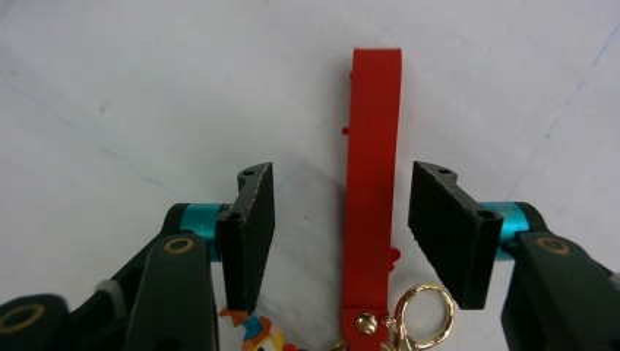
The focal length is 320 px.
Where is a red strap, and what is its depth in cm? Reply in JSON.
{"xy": [375, 76], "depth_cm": 10.5}
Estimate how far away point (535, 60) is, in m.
0.119
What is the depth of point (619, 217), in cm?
11.6
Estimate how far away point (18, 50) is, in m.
0.122
